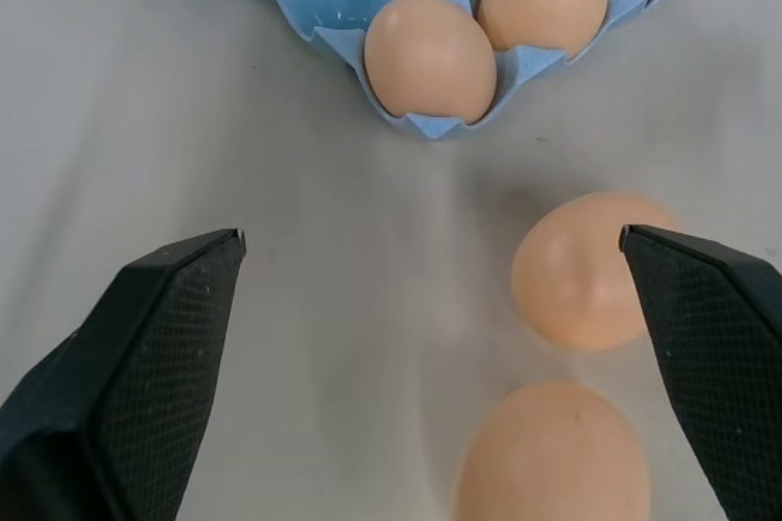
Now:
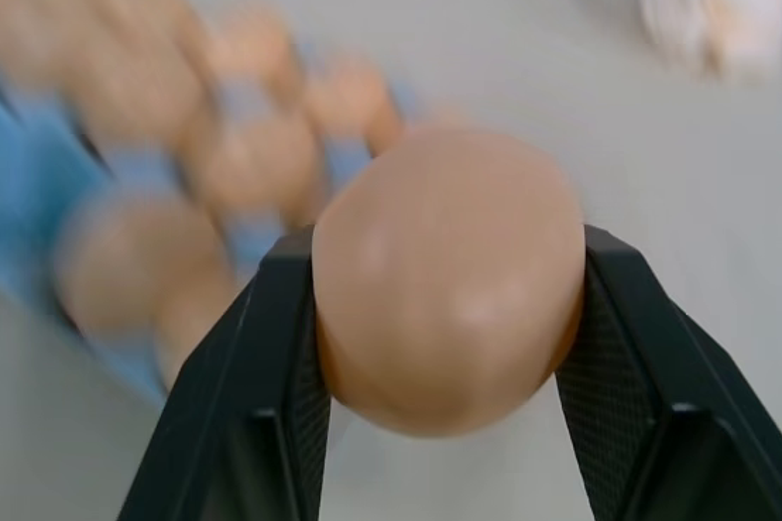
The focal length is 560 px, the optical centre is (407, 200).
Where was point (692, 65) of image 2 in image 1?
out of view
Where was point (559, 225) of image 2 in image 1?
moved
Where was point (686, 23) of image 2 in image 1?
out of view
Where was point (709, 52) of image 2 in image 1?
out of view
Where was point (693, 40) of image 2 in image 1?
out of view
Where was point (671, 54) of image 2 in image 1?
out of view
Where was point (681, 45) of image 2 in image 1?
out of view
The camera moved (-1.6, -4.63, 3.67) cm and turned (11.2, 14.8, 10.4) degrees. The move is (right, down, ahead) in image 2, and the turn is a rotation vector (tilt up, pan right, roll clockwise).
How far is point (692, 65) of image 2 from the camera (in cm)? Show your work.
Same point in image 1: out of view, so can't triangulate
Depth by eye ≈ 36.9 cm
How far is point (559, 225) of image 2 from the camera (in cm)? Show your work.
Same point in image 1: it moved, so can't triangulate
Depth by eye ≈ 7.6 cm
